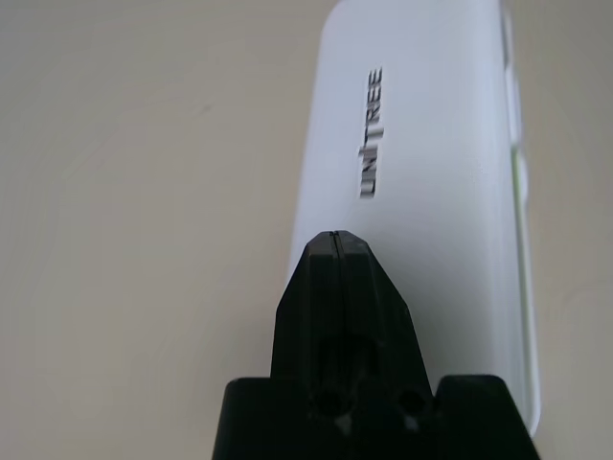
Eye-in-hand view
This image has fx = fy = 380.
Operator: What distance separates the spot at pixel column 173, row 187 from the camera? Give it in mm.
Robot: 228 millimetres.
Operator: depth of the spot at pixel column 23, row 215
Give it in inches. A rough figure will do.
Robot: 10 inches.
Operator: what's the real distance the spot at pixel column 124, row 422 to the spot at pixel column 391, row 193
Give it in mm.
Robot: 168 millimetres.
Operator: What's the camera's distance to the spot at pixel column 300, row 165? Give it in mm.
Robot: 205 millimetres.
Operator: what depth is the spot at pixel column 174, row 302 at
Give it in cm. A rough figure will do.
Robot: 20 centimetres.
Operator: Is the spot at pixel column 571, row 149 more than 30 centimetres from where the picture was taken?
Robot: No.
